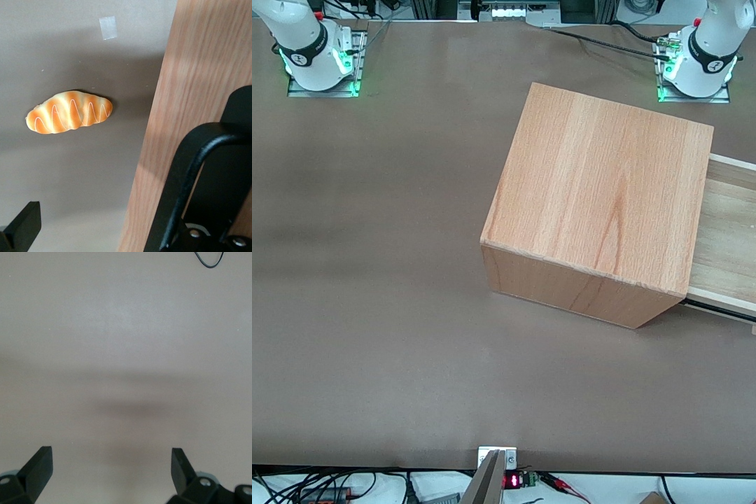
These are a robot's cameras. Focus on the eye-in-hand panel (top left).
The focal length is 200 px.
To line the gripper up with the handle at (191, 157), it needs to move 5.0 cm right.
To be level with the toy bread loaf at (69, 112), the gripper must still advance 15.2 cm.
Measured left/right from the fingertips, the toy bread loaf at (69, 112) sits 5.4 cm left.
